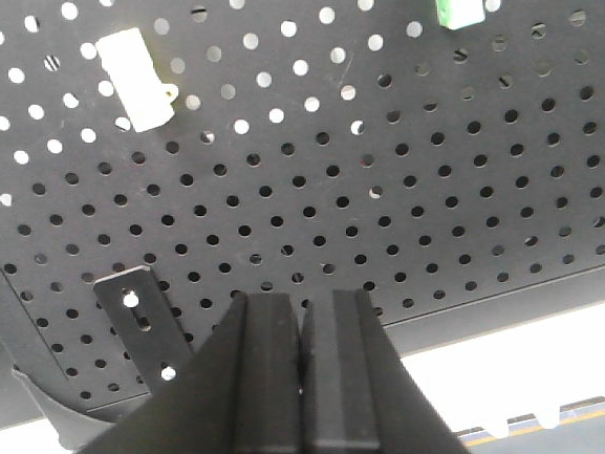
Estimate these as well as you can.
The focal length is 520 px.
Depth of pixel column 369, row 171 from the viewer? 22.6 cm
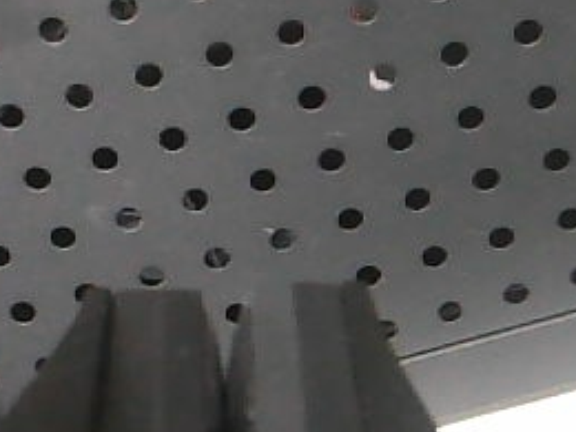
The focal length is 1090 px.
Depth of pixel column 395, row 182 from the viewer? 24.4 cm
